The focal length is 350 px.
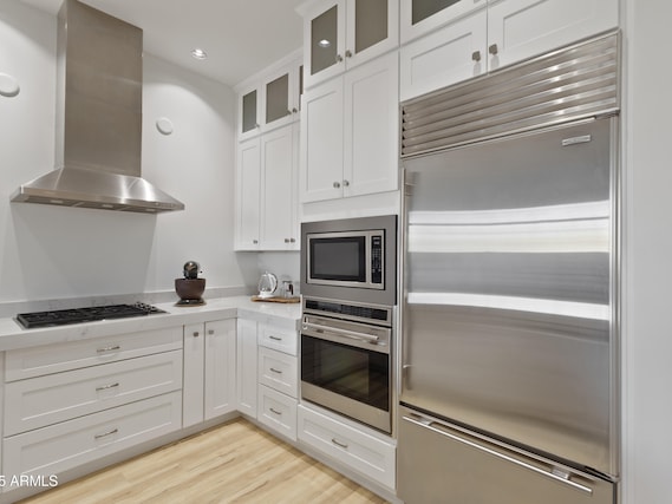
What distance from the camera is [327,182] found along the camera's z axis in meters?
2.08

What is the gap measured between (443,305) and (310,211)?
3.52 feet

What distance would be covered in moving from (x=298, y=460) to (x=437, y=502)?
0.99 meters

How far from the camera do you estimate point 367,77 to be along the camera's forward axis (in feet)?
6.12

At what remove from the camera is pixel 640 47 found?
106 cm

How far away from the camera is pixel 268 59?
292 centimetres

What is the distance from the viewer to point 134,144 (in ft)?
8.36

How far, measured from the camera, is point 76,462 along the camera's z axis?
2018 millimetres

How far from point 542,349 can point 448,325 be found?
380 millimetres

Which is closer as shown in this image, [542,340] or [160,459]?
[542,340]

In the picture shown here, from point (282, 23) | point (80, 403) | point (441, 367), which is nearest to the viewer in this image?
point (441, 367)

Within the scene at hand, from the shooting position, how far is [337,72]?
6.68 ft

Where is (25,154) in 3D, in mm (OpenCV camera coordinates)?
(-2032, -644, 2377)

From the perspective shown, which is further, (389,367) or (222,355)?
(222,355)

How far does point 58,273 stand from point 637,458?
10.6ft

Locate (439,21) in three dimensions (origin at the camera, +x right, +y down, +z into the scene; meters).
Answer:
(0.47, -1.04, 1.55)

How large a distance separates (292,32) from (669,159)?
2431 millimetres

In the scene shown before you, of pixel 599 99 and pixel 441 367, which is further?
pixel 441 367

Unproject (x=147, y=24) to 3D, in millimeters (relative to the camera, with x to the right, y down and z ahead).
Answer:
(-1333, -1617, 2529)

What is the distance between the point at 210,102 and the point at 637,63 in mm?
3183

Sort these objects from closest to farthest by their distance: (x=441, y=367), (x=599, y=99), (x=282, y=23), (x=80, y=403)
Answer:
(x=599, y=99), (x=441, y=367), (x=80, y=403), (x=282, y=23)

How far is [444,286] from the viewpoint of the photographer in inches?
60.0

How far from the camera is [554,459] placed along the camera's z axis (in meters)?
1.21
